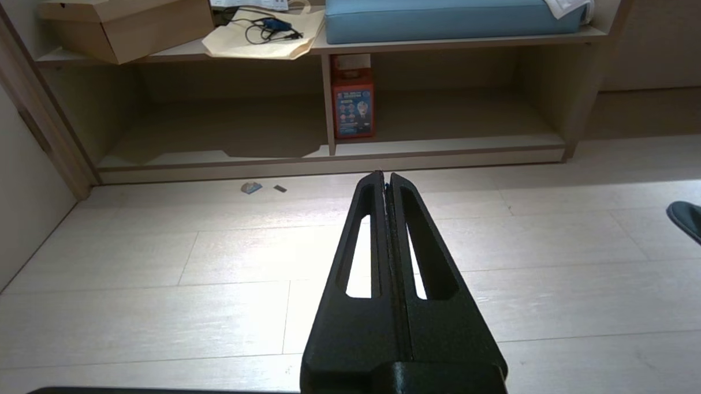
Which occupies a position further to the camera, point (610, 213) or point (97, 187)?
point (97, 187)

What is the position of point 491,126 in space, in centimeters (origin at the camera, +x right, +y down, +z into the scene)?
(50.5, -25.4, 134.6)

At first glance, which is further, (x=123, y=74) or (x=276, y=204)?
(x=123, y=74)

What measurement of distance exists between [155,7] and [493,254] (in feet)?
3.643

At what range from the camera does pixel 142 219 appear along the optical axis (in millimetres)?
1147

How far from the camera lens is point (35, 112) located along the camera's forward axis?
105.3 centimetres

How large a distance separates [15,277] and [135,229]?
0.304 meters

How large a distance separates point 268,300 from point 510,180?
846 millimetres

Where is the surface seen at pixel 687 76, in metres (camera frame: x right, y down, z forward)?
(1.491, -0.533, 1.646)

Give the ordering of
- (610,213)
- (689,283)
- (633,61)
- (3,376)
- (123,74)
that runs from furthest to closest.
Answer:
(633,61) > (123,74) > (610,213) > (689,283) > (3,376)

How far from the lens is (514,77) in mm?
1578

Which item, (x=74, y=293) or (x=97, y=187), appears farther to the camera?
(x=97, y=187)

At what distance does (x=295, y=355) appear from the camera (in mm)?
782

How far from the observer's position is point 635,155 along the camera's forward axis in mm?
1299

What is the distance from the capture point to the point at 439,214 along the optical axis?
1109 millimetres

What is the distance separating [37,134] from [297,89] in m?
0.895

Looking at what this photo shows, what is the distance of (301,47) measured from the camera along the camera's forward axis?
1009mm

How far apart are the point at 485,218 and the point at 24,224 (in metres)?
1.296

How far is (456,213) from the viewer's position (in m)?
1.114

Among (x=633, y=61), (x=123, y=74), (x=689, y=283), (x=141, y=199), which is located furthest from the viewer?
(x=633, y=61)

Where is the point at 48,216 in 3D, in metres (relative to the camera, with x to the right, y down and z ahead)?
(-0.896, 0.059, 1.107)

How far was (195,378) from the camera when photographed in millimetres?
758

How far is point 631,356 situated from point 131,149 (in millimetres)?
1547
